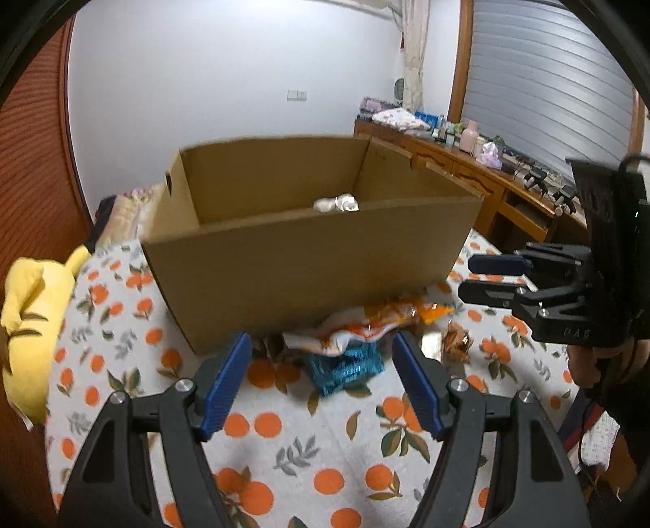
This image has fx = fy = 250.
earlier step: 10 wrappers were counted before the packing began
How far away from the viewer does the wooden cabinet @ (488, 183) sit? Use centimetres. Digits only.
Answer:
110.8
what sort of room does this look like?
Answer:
looks like a bedroom
Are the camera and the blue packet @ (345, 366) less than 40 centimeters apart? Reply YES or NO.
Answer:
YES
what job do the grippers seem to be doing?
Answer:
putting wrappers into a box
For this image, determine the depth of the open cardboard box @ (309, 260). Use centimetres. Digits only.
Answer:
17.1
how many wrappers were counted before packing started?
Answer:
10 wrappers were counted before packing started.
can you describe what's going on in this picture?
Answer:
an open cardboard box sits on a fabric with an orange fruit and leaf print, with a few shiny wrappers in front of it. blue-tipped gripper jaws reach in from the bottom, and someone's hand holds another black gripper on the right. a wooden cabinet with clutter on top stands by a window with closed blinds, and there's a yellow plush-looking thing on the left.
